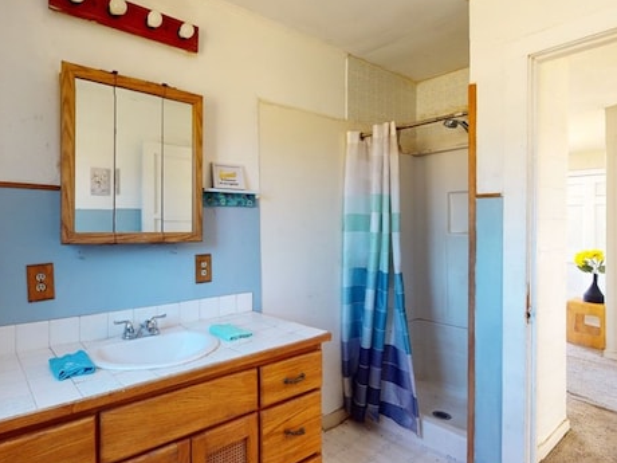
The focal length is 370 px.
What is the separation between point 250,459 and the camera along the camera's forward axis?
1296 millimetres

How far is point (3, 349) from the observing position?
1.17 meters

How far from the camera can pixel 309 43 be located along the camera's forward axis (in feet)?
7.31

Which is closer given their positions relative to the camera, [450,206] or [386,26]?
[386,26]

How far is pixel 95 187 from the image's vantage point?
1.35m

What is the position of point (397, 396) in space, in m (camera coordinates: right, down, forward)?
(0.51, 0.97, 2.28)

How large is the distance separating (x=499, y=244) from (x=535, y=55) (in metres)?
0.84

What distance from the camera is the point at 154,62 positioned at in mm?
1567

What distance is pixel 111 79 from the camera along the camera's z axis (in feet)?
4.54

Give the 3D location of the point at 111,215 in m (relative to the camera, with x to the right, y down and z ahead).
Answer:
(-0.79, -0.06, 1.39)

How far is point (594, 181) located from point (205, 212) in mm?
5728

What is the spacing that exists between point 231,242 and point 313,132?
88 centimetres

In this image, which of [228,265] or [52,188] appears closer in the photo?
[52,188]

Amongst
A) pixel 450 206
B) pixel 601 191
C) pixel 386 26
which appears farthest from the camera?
pixel 601 191

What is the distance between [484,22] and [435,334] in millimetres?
2091

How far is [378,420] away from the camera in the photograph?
94.9 inches

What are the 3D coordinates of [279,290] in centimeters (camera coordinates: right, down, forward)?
(-17, 33, 208)

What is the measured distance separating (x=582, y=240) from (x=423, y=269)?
380 centimetres

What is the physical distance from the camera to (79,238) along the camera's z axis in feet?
4.25

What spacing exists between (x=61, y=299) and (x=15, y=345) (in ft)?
0.67

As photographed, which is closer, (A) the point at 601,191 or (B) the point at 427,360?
(B) the point at 427,360

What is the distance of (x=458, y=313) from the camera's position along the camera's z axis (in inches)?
112

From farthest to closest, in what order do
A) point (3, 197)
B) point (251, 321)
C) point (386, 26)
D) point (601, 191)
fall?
point (601, 191) > point (386, 26) > point (251, 321) > point (3, 197)
